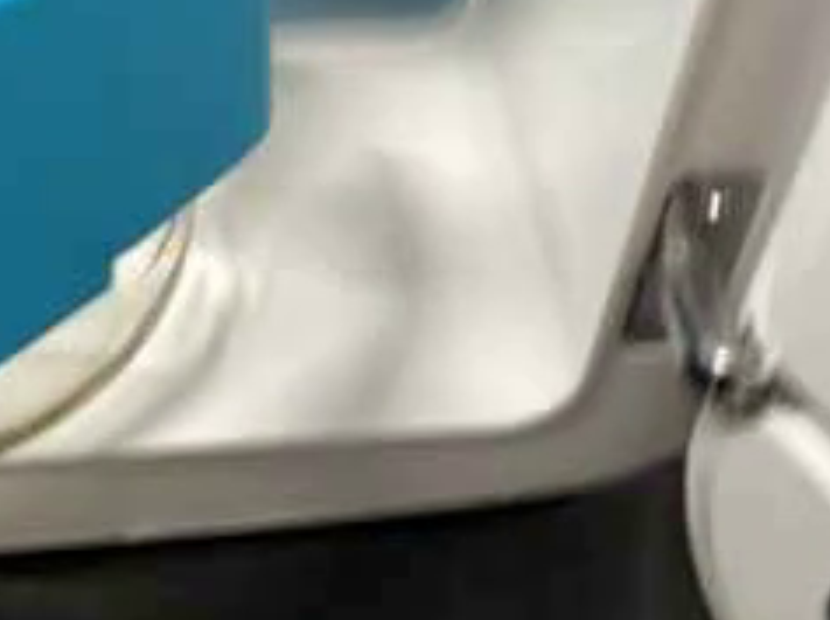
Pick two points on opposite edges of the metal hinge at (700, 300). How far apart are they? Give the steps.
Actual size ~ 2.6 cm
Endpoints: (689, 178), (709, 398)
Size in the image = sqrt((709 - 689)**2 + (398 - 178)**2) = 221 px
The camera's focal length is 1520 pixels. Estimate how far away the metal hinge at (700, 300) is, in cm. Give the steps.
Depth = focal length * actual size / size in the image = 1520 * 2.6 / 221 = 17.9 cm
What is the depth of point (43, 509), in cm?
22.1
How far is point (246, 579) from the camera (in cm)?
22.9
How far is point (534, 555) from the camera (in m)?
0.231
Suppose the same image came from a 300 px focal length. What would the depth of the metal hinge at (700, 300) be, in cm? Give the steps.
Depth = focal length * actual size / size in the image = 300 * 2.6 / 221 = 3.5 cm
